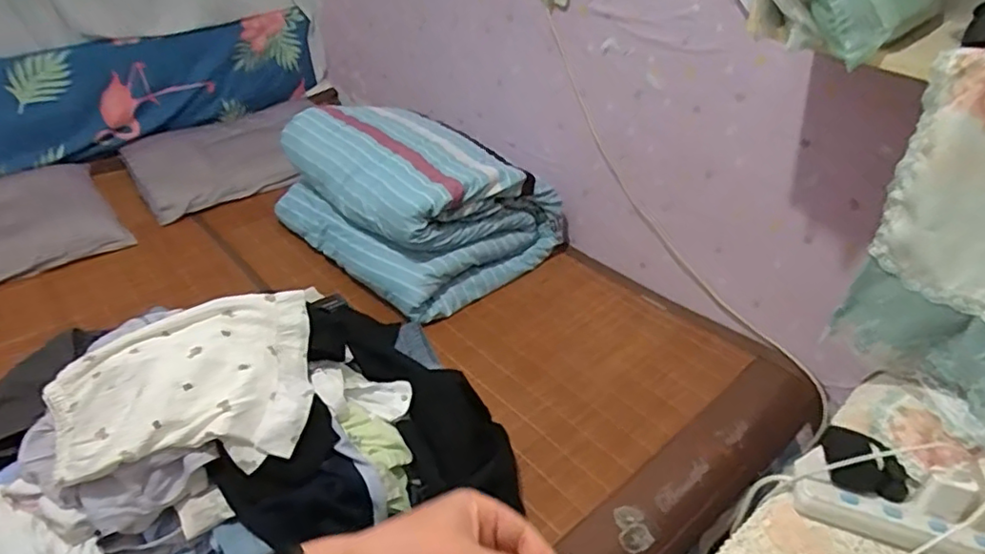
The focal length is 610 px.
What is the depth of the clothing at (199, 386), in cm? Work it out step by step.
Edges: (44, 404), (308, 378)
Actual span: about 39.8 cm
Apparent span = sqrt((308 - 44)^2 + (404 - 378)^2) = 265 px
Depth = focal length * actual span / apparent span = 610 * 39.8 / 265 = 91.6 cm
